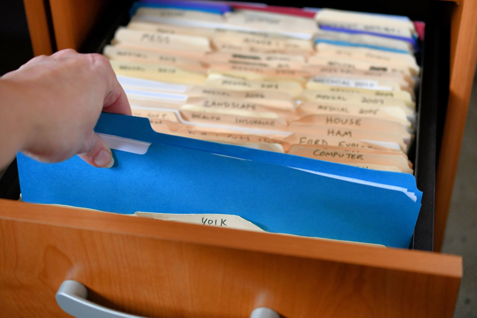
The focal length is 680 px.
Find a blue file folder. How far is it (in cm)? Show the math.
Location: (232, 187)
Edges: (17, 159), (418, 207)
Span in pixels = sqrt((418 - 17)^2 + (207 - 159)^2) = 404 px
Physical span: about 29.3 cm
Distance = focal length * physical span / span in pixels = 680 * 29.3 / 404 = 49.3 cm
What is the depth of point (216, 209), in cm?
50.1
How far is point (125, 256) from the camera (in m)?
0.428
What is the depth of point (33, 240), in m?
0.430
